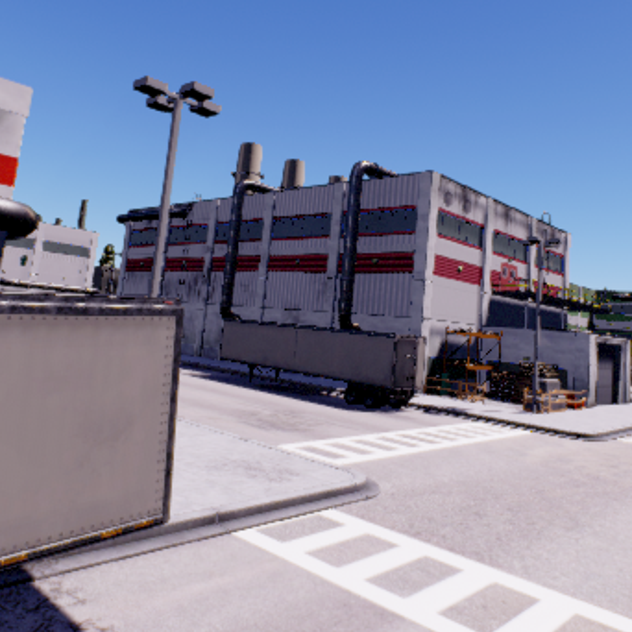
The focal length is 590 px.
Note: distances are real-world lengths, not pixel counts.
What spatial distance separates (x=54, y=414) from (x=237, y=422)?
17.8m

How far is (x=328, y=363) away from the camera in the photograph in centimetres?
3422

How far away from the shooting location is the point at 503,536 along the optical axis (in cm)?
1314

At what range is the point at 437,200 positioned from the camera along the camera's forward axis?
130 feet

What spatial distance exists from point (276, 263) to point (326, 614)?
4166 cm

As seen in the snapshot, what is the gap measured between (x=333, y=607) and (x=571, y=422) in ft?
84.3

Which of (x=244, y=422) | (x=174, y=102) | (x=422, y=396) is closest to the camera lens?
(x=174, y=102)

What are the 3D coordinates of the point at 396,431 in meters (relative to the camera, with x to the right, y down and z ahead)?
(3.42, 4.70, 25.44)

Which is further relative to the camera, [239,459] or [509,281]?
[509,281]

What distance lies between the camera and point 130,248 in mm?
66825

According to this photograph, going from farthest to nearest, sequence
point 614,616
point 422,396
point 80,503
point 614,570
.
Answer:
point 422,396 → point 614,570 → point 614,616 → point 80,503

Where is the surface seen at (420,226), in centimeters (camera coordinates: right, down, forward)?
(715, -622, 3952)

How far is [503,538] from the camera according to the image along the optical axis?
1302cm

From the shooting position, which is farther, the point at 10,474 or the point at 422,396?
the point at 422,396

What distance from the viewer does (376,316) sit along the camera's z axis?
41955mm

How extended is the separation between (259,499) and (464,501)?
18.2 feet

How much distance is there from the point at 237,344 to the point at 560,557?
99.0ft

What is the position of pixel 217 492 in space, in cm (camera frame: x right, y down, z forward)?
(-215, 380, 1371)

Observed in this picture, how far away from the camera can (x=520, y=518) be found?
14568 millimetres

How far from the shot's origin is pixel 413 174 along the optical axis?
40.4 metres

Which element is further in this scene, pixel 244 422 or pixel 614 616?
pixel 244 422

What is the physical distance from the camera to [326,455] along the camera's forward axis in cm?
1967

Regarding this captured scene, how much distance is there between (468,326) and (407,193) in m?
11.0
